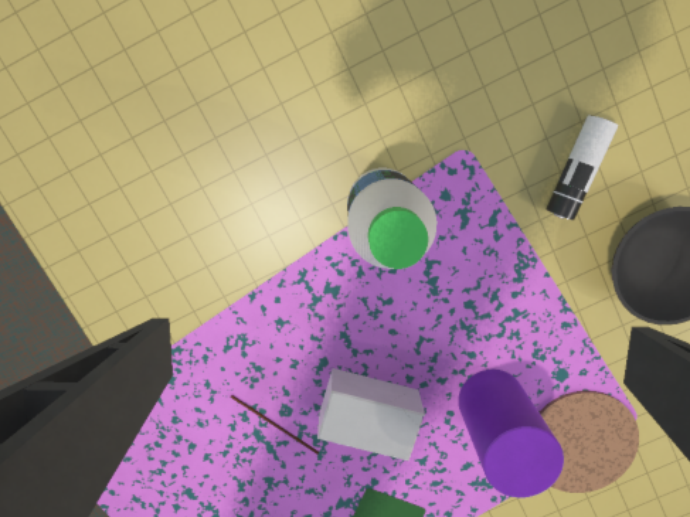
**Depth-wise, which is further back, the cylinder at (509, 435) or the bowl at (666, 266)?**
The bowl

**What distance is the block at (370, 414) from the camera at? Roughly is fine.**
0.41 m

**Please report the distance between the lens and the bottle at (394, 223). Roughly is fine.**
0.28 m

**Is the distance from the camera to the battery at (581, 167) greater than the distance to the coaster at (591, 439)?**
No

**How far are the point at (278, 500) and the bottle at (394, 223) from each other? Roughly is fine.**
0.30 m

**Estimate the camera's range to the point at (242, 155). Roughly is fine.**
0.41 m

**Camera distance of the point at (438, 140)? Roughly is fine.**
0.40 m

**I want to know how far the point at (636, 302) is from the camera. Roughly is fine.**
0.42 m

